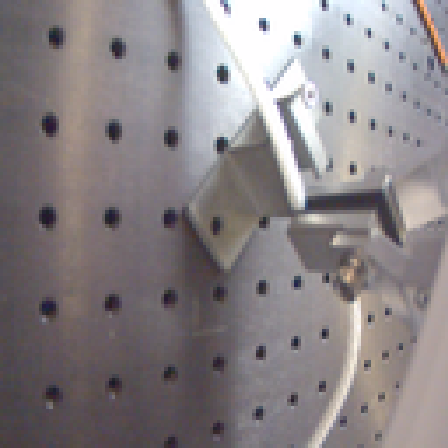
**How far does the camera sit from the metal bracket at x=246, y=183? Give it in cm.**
16.3

